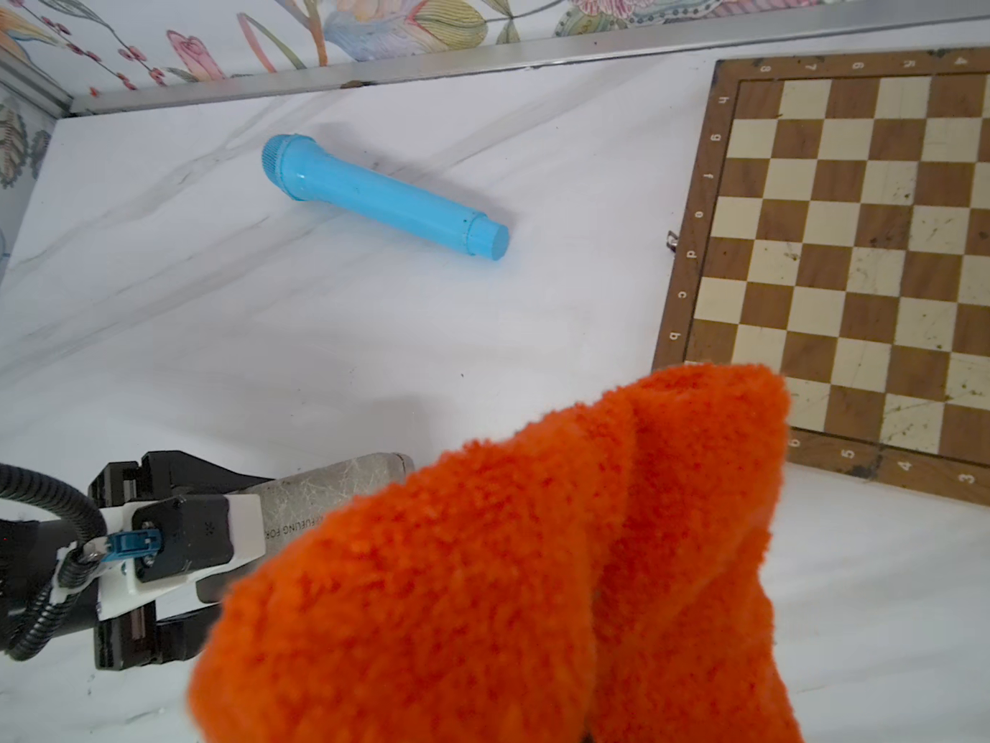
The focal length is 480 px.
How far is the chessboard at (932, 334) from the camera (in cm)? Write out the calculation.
Actual size ≈ 23.9 cm
Edge pixels: (932, 51), (932, 493)
Apparent size = 493 - 51 = 442 px
Depth = focal length * actual size / apparent size = 480 * 23.9 / 442 = 26.0 cm
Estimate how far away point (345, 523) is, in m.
0.063
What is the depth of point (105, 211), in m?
0.536
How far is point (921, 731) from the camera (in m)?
0.239
